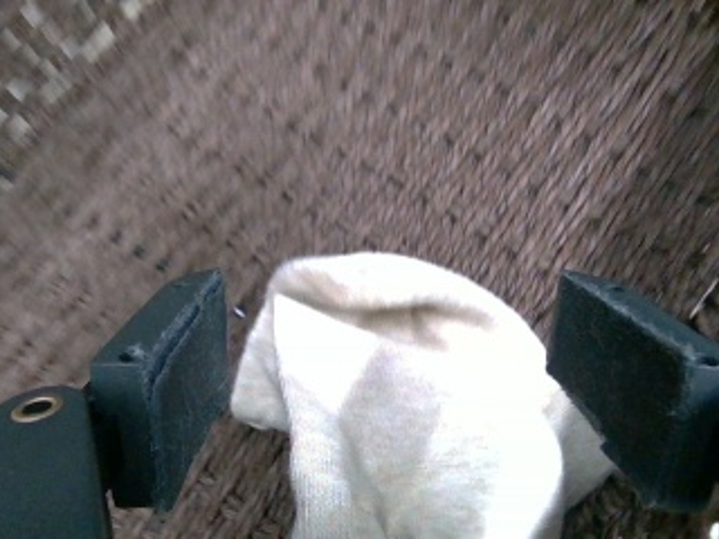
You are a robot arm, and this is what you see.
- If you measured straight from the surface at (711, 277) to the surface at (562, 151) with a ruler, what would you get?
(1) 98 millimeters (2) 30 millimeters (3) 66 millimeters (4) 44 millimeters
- (3) 66 millimeters
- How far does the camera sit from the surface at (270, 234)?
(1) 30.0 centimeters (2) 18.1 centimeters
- (2) 18.1 centimeters
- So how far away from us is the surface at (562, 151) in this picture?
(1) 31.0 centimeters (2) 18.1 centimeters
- (2) 18.1 centimeters
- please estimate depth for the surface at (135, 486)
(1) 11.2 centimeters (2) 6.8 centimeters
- (2) 6.8 centimeters
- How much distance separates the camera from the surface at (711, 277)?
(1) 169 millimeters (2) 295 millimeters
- (1) 169 millimeters
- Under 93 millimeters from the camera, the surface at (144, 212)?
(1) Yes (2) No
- (2) No
